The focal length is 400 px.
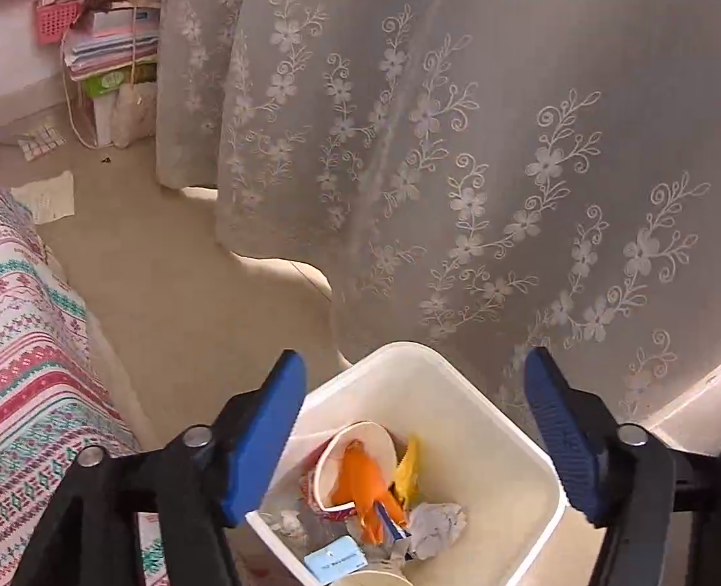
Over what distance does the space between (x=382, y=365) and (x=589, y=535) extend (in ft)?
1.71

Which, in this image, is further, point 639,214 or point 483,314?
point 483,314

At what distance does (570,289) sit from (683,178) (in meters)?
0.17

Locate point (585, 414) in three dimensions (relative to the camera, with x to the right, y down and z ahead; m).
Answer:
(0.053, 0.031, 0.082)

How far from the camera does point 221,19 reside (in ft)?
1.70

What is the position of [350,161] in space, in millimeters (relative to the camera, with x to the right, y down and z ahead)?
(-17, -183, 540)

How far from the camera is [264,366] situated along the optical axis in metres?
0.62

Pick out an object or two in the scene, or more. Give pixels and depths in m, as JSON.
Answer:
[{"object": "tilted paper cup", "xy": [346, 466], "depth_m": 0.443}]

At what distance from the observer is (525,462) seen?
1.032 ft

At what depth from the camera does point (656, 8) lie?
0.19m

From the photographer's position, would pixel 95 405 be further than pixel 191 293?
No

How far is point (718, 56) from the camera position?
0.546 ft

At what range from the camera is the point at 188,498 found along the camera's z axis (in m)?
0.06

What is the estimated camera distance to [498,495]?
34.7 centimetres

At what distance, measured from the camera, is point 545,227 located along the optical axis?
376 millimetres

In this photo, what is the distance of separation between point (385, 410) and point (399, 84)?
36.0 cm

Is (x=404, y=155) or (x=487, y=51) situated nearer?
(x=487, y=51)

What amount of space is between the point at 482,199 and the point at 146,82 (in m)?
0.84
